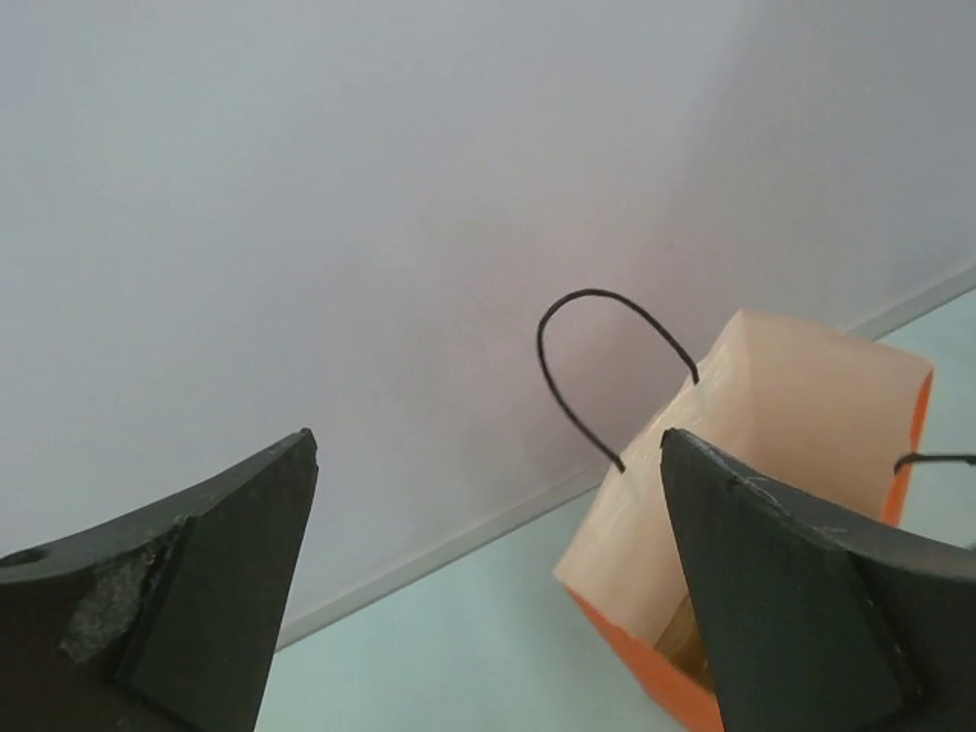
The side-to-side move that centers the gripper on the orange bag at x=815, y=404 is 221 millimetres to the right.
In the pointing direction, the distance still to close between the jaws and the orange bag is 156 millimetres.
